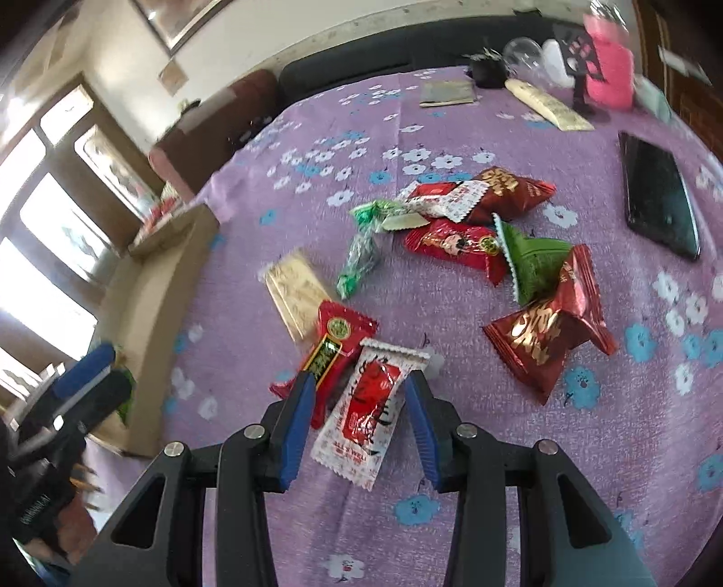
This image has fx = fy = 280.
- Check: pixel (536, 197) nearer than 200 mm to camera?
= yes
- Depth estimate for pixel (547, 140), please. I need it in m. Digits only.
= 0.192
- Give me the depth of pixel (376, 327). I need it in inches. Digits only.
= 6.3
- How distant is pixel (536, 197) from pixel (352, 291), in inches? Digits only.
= 5.4
